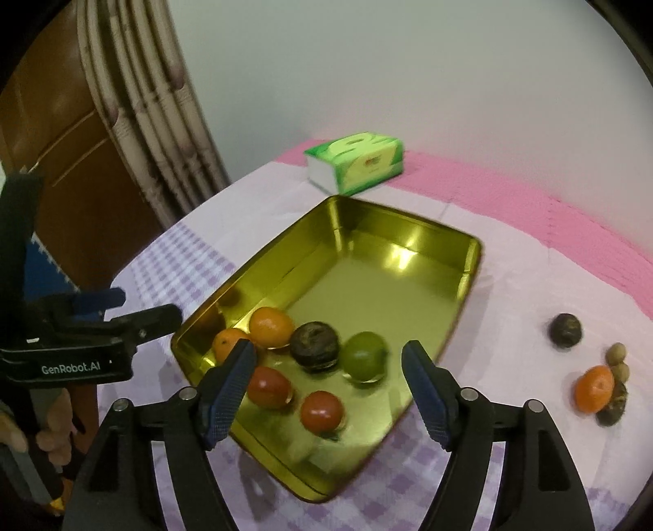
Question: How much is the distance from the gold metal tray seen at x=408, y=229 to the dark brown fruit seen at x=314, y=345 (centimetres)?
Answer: 14.7 cm

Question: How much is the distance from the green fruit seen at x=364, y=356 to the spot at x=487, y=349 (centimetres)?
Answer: 10.7 cm

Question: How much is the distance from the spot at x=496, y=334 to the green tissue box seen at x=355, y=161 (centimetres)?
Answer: 28.0 cm

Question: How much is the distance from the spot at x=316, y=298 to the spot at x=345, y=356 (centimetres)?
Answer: 8.4 cm

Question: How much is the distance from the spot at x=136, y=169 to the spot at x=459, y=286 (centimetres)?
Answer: 120.4 cm

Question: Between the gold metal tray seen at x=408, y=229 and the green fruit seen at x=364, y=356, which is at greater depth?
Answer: the gold metal tray

